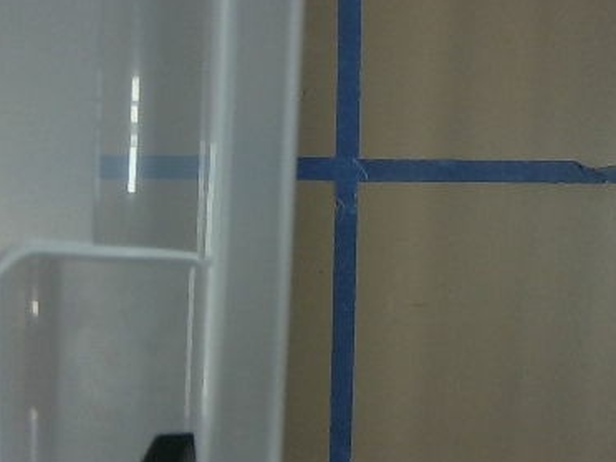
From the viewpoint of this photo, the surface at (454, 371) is 34.9 cm away.
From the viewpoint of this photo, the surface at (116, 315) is 34.3 cm away.
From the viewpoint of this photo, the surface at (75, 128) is 32.5 cm away.
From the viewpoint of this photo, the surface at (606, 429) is 35.5 cm away.
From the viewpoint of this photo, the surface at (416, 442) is 35.7 cm away.
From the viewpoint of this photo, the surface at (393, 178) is 32.9 cm away.
